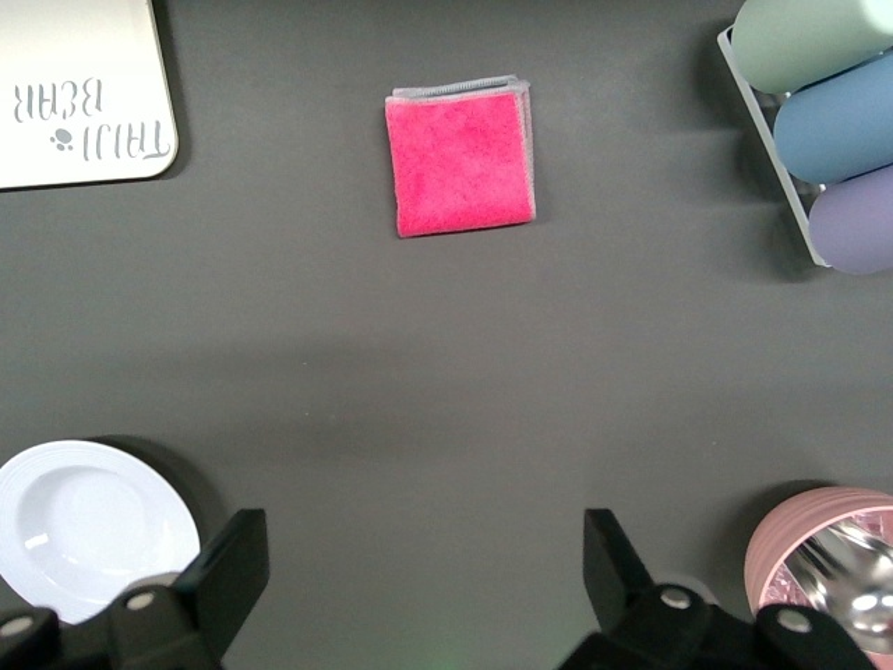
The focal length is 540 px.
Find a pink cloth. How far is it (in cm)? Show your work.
Location: (462, 162)
Edge pixels: (455, 83), (470, 229)
Apparent size = √((470 - 455)² + (229 - 83)²) = 147 px
Physical size ≈ 12.2 cm
Distance = focal length · physical size / apparent size = 540 · 12.2 / 147 = 44.8 cm
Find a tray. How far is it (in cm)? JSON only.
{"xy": [84, 99], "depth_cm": 46.8}
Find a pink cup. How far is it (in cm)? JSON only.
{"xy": [822, 560], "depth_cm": 51.1}
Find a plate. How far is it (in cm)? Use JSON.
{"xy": [84, 524], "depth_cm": 56.5}
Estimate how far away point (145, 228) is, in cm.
49.5
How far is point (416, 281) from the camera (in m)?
0.501
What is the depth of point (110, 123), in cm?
47.2
